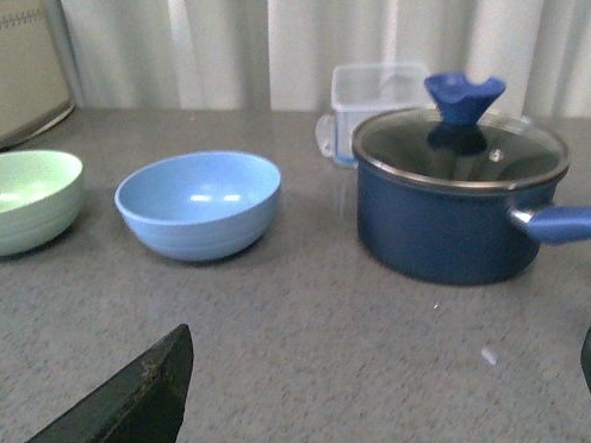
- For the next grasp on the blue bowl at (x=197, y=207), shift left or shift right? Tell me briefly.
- Looks like left.
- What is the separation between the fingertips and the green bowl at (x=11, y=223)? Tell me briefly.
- About 38.3cm from the green bowl at (x=11, y=223).
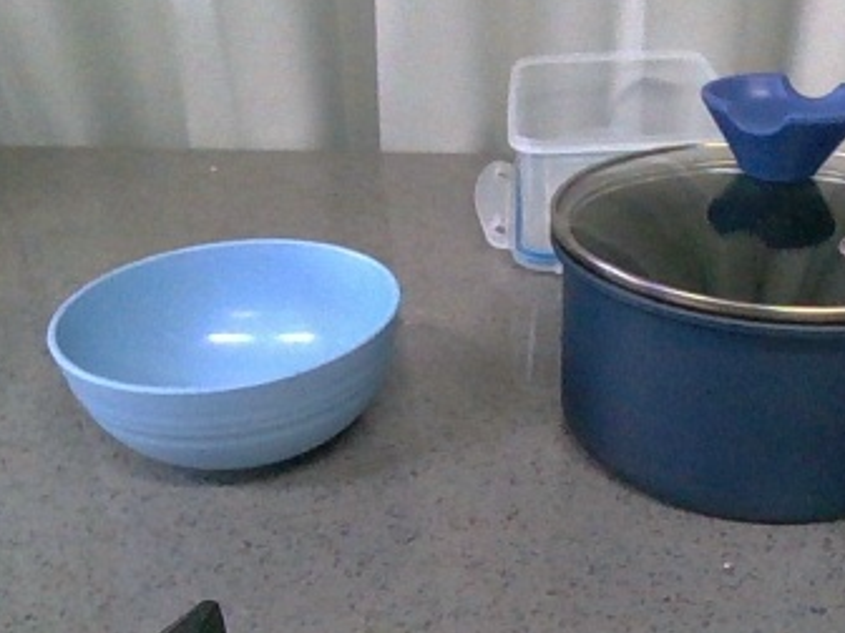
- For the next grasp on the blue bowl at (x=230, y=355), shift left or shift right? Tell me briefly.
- Looks like left.
